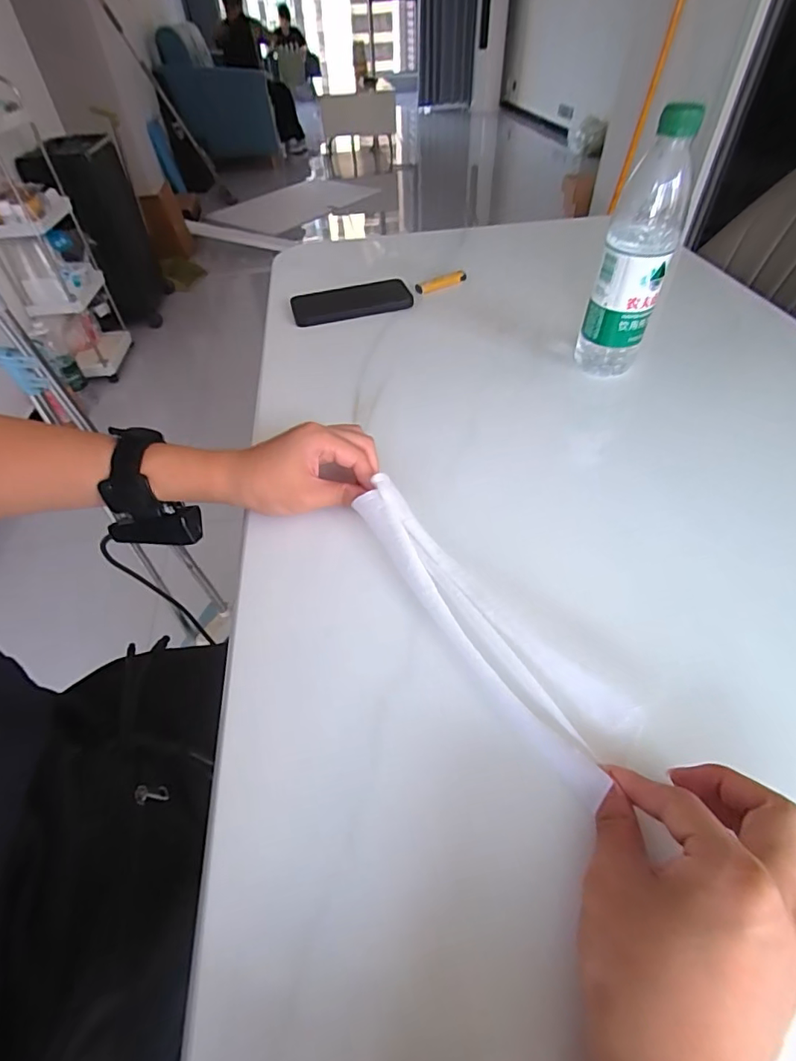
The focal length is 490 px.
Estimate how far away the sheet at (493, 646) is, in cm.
32.6
